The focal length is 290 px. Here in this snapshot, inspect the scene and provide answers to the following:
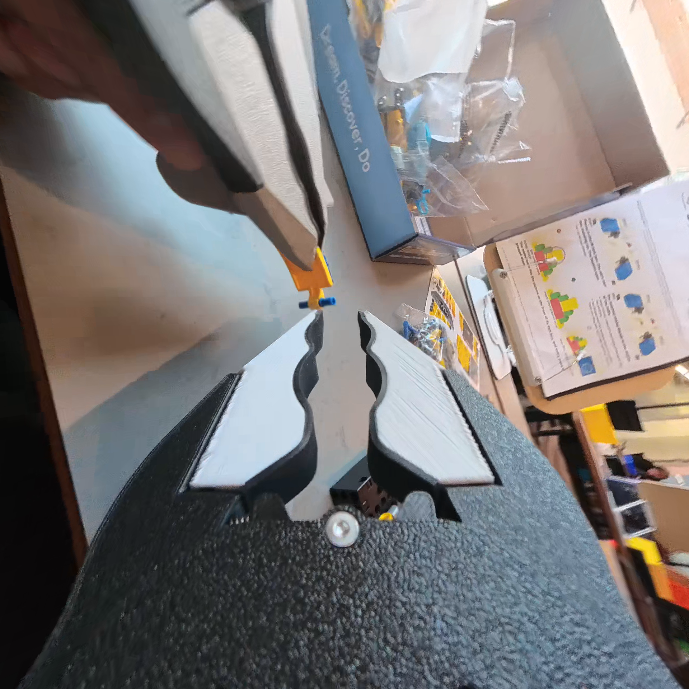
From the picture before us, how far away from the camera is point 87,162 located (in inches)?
5.19

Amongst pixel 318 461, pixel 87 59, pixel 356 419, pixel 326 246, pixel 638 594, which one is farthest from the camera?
pixel 638 594

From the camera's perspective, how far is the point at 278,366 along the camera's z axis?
9.8 centimetres

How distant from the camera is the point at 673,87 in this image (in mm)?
4626

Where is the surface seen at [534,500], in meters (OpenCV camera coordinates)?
(0.040, 0.033, 0.060)

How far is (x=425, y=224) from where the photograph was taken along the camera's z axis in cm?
46.7

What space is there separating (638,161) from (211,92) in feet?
1.900

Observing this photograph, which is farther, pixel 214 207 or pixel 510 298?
pixel 510 298

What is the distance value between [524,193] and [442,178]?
0.262m

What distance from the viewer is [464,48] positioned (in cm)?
22.0

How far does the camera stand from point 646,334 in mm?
481

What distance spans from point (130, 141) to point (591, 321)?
24.96 inches

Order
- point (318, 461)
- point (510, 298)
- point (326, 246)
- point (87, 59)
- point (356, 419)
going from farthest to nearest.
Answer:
1. point (510, 298)
2. point (326, 246)
3. point (356, 419)
4. point (318, 461)
5. point (87, 59)

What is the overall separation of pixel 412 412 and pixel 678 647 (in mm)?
6108

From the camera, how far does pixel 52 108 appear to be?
127 mm

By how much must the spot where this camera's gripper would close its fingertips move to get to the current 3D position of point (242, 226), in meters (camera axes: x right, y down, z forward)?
(-0.067, -0.063, 0.038)

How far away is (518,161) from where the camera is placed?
17.56 inches

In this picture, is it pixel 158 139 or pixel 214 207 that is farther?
pixel 214 207

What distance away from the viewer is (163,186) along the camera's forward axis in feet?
0.515

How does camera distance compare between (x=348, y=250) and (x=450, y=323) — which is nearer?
(x=348, y=250)

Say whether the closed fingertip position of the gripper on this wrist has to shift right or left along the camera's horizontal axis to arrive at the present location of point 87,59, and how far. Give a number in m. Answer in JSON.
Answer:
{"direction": "left", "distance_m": 0.069}

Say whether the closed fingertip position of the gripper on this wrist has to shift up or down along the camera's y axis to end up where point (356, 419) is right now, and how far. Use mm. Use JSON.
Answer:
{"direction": "down", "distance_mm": 73}

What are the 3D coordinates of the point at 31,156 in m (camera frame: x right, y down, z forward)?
(-0.127, -0.077, 0.117)

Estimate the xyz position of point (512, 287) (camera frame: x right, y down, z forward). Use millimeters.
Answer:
(291, -98, 499)

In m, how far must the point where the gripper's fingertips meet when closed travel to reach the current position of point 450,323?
0.349

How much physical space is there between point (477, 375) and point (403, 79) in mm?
414

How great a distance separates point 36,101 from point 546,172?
568mm
